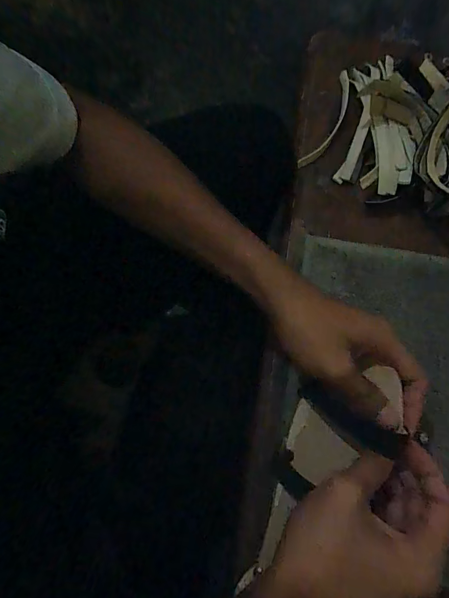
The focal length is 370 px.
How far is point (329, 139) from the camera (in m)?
0.451
